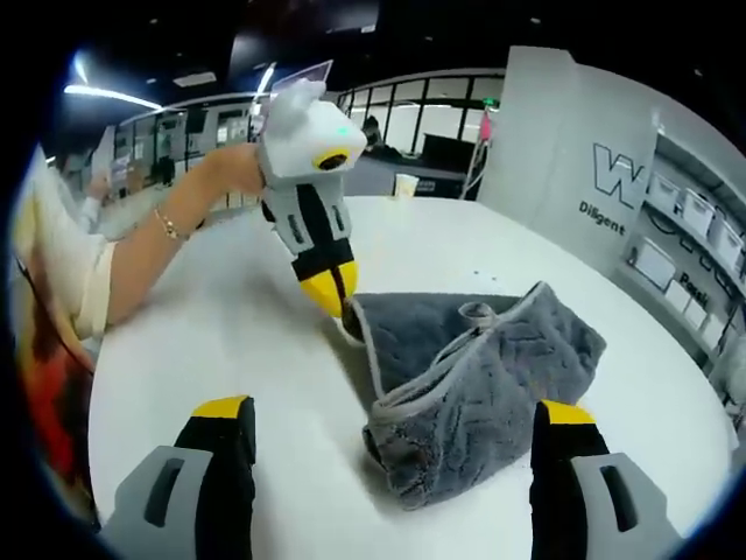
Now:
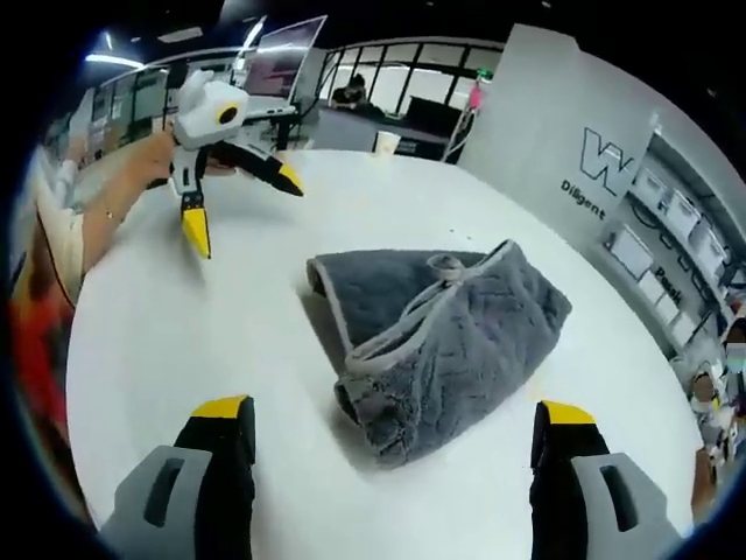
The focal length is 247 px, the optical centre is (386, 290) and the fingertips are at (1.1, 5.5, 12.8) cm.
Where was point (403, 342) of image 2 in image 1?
[430, 389]
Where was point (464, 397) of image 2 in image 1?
[490, 443]
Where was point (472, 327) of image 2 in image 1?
[502, 374]
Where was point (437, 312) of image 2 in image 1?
[466, 359]
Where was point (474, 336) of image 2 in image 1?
[504, 383]
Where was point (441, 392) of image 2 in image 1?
[466, 439]
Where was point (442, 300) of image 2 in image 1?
[472, 348]
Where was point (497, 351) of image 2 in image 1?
[526, 397]
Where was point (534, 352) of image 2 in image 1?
[566, 396]
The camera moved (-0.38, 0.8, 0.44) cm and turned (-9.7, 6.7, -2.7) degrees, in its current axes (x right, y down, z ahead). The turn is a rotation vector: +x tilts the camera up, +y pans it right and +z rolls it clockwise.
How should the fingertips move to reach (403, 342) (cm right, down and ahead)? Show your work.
Same point in image 1: (430, 389)
Lens distortion: small
Without the rotation = (430, 389) rotated by (9.7, -6.7, 2.7) degrees = (396, 343)
Shift in x = 396 − 403 = -7 px, too small to triangulate
Depth ≈ 13.3 cm
Right of the camera = (x − centre x) × depth / focal length = (403 − 386) × 13.3 / 247 = 0.9 cm
Down from the camera = (y − centre y) × depth / focal length = (342 − 290) × 13.3 / 247 = 2.8 cm
Offset = (right, down, depth) − fingertips = (0.9, 2.8, 13.3) − (1.1, 5.5, 12.8) = (-0.2, -2.7, 0.5) cm
Between the fingers? no
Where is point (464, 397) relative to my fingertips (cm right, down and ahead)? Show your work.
Same point in image 1: (490, 443)
Lens distortion: too large to triangulate
Depth ≈ 15.0 cm
Right of the camera ≈ 5.3 cm
Down from the camera ≈ 7.2 cm
Offset = (right, down, depth) − fingertips = (5.3, 7.2, 15.0) − (1.1, 5.5, 12.8) = (4.2, 1.7, 2.2) cm
Between the fingers? no
